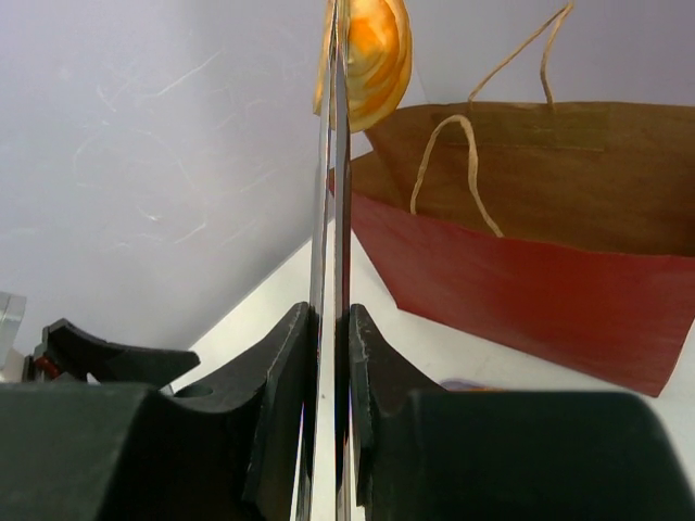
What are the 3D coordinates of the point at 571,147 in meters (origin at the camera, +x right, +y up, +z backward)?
(0.202, 0.108, -0.381)

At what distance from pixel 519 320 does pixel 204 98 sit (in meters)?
0.49

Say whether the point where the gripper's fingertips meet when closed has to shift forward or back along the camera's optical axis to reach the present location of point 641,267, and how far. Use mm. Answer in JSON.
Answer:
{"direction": "forward", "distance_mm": 118}

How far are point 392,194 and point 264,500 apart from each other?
1.412 feet

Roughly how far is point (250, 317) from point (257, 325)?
0.084 feet

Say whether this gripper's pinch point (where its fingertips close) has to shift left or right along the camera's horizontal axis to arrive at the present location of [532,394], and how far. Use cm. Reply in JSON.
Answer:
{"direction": "right", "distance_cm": 2.1}

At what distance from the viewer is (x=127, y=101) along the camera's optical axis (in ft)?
1.75

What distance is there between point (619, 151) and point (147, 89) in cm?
53.6

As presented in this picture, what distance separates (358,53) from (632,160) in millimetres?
317

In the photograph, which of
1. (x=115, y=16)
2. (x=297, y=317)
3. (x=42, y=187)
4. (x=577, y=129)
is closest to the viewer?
(x=297, y=317)

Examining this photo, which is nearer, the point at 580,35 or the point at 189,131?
the point at 580,35

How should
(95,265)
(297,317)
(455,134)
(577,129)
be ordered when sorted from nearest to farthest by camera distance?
1. (297,317)
2. (577,129)
3. (455,134)
4. (95,265)

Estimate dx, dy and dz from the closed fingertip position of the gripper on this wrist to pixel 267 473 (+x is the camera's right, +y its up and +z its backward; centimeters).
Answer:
(-0.6, -1.6, 8.2)

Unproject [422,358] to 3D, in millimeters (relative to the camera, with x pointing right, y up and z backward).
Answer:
(100, -122, -565)

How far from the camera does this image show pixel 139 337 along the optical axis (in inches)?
28.55

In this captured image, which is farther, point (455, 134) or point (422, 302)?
point (422, 302)

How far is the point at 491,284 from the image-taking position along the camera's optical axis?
387 millimetres

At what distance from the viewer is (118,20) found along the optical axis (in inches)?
19.12

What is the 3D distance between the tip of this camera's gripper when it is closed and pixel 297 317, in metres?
0.03

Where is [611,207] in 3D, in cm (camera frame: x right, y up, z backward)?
(26.0, 5.8, -41.4)

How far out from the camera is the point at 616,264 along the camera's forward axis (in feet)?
0.90

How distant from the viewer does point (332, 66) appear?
143 millimetres

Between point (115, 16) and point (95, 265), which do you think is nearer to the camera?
point (115, 16)

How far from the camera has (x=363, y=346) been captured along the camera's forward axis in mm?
102

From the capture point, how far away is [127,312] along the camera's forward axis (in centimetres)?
68.8

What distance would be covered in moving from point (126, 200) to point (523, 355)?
1.867 feet

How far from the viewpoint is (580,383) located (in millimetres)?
473
